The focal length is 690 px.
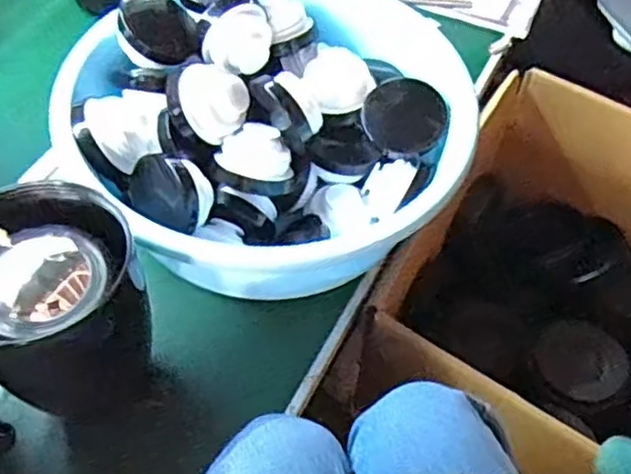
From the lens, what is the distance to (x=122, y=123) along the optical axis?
0.607 m

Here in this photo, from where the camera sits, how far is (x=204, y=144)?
61.6cm

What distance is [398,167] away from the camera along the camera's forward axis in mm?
650

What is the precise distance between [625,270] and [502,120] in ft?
0.804

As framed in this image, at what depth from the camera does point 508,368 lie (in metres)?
0.864

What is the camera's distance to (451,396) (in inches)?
18.28

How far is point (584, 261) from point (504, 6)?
0.353 metres

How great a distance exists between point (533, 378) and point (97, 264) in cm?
57.9

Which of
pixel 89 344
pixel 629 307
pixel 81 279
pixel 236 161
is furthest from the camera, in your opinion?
pixel 629 307

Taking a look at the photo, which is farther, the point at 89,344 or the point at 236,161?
the point at 236,161

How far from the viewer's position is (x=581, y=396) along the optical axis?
32.16 inches

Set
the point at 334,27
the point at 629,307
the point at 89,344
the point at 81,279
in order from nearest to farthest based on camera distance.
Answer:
the point at 81,279 < the point at 89,344 < the point at 334,27 < the point at 629,307

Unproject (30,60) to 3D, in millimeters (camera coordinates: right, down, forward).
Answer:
(-357, -221, 880)

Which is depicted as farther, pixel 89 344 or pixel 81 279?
pixel 89 344

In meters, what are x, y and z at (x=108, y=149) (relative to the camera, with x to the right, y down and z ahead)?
(-0.176, -0.073, 0.592)

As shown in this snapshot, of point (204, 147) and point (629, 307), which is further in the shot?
point (629, 307)

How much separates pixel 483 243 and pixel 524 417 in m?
0.395

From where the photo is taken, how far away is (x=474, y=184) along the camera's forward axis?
976 millimetres

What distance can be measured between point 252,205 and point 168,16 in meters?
0.207

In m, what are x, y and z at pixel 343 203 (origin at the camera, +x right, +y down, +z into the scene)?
(0.027, -0.032, 0.662)

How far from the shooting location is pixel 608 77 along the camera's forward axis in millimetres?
1188

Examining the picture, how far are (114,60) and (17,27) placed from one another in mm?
286

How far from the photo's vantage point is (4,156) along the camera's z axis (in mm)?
863
